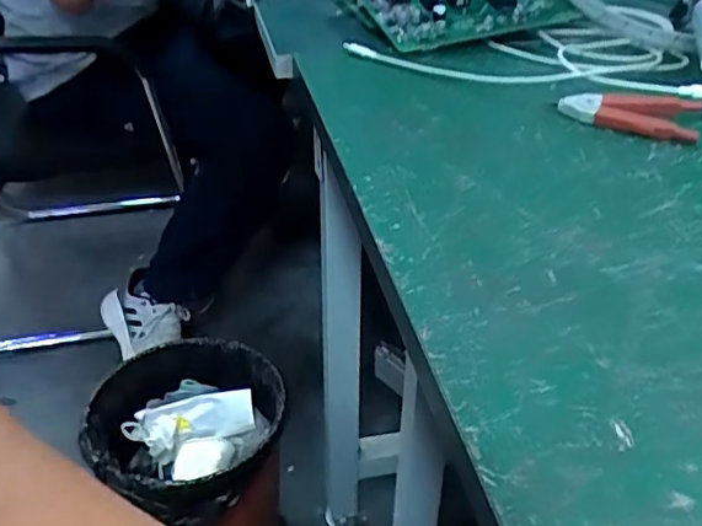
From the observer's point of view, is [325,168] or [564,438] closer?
[564,438]

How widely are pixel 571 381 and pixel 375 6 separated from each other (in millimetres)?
487

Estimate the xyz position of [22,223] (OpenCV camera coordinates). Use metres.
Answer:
(-0.972, -0.118, 2.065)

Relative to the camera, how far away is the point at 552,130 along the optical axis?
46.6 cm

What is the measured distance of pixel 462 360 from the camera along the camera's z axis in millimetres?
270

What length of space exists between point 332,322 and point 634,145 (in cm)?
50.7

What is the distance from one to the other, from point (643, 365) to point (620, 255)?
3.14 inches

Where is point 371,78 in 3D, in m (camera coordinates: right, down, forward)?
(0.016, -0.146, 0.548)

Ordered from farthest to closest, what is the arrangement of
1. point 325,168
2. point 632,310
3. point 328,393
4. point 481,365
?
point 328,393, point 325,168, point 632,310, point 481,365

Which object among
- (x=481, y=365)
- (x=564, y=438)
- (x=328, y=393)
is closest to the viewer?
(x=564, y=438)

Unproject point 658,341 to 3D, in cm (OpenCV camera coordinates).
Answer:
(12.4, 3.2, 28.2)

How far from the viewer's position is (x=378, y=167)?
0.404 m

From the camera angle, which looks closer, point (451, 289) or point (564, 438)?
point (564, 438)

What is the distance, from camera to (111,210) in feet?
6.906

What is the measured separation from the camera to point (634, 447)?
235 millimetres

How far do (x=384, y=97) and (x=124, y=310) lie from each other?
1040 mm

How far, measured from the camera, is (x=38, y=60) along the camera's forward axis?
52.23 inches

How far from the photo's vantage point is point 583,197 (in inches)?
15.00

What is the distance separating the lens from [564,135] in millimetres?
459

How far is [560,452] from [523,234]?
139 millimetres

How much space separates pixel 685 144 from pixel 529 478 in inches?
12.04

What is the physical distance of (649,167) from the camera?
0.418 meters

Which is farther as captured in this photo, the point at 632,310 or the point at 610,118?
the point at 610,118
